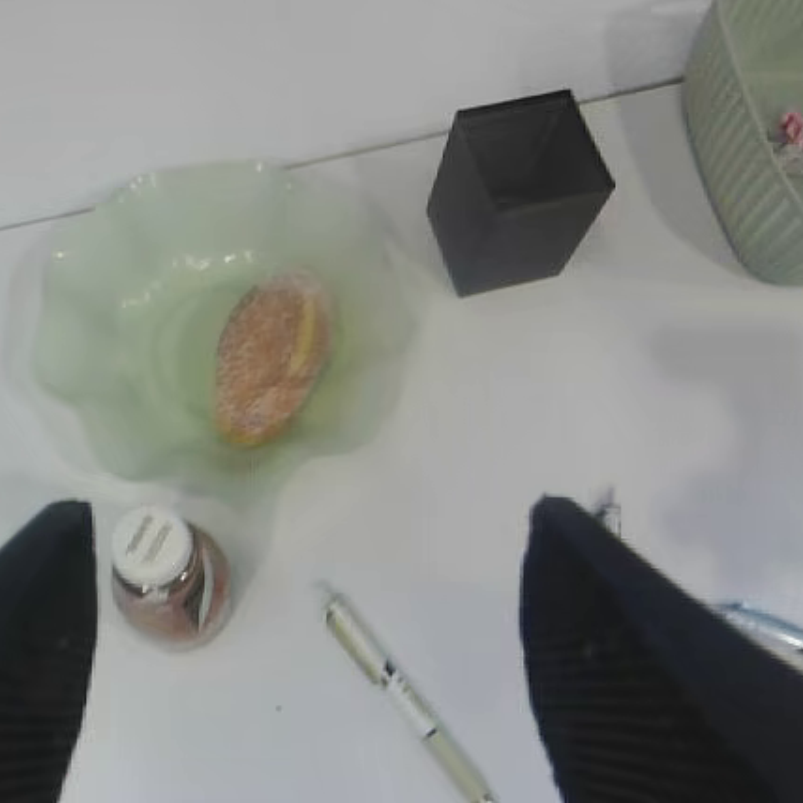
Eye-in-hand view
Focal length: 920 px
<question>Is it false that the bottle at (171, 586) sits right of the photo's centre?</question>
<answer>yes</answer>
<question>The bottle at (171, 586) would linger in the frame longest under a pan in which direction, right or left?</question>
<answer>left</answer>
